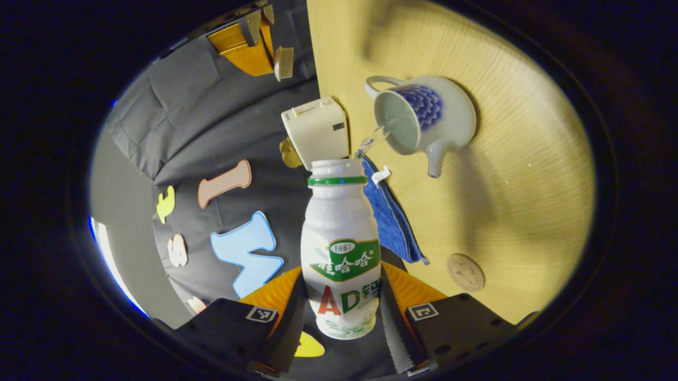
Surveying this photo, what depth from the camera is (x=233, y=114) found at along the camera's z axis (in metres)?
0.43

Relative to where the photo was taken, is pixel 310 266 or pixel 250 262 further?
pixel 250 262

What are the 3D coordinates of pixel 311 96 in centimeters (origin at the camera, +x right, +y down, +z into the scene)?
(-10.8, -41.2, 53.4)

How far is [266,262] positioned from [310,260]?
1.666ft

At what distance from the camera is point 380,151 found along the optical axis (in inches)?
13.22

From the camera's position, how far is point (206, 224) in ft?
1.72

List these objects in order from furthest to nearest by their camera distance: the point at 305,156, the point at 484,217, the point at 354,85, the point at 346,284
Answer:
the point at 305,156 → the point at 354,85 → the point at 484,217 → the point at 346,284

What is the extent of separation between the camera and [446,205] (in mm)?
211

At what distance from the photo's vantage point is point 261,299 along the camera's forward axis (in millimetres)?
75

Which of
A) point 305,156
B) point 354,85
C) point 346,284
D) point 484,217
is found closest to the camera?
point 346,284

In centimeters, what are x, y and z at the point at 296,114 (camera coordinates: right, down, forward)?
(-10.6, -22.3, 36.8)

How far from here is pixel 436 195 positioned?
22.4 cm

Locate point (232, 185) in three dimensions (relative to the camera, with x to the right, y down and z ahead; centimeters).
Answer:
(-42.1, -3.3, 56.7)

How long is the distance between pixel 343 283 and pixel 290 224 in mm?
475

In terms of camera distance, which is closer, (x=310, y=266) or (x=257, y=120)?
(x=310, y=266)

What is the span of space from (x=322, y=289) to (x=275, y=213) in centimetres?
49.2

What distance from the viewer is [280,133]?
1.998 ft

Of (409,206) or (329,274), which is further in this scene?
(409,206)

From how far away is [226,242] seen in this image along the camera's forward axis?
505 millimetres

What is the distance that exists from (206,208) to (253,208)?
0.806 feet

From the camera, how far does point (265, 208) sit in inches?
21.32

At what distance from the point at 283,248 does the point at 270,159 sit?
36.8cm

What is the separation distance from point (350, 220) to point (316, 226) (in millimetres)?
20
